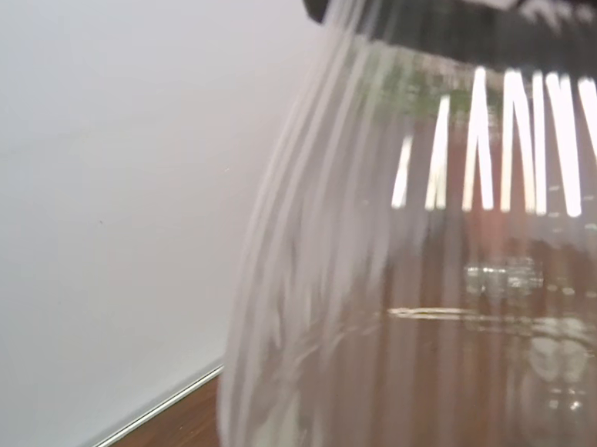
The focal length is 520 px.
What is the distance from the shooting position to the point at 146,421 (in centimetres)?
62.4

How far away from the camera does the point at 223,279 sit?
67.6 cm

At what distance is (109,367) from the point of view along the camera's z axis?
621 mm

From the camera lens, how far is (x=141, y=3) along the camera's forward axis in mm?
569

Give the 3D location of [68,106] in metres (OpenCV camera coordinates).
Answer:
(-0.203, -0.102, 0.554)

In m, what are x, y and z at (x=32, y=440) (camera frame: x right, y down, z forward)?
(-0.249, 0.201, 0.595)

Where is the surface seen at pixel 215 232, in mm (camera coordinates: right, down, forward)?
(-88, 12, 658)

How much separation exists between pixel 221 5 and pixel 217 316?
1.113ft

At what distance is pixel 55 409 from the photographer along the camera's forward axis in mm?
600

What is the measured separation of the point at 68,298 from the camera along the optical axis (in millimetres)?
586

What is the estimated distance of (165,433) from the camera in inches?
23.26

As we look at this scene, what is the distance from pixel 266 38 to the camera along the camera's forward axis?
2.121ft

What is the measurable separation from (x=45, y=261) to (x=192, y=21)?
0.27 m

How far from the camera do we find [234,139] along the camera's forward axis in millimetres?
647

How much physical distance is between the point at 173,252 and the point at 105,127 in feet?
0.47
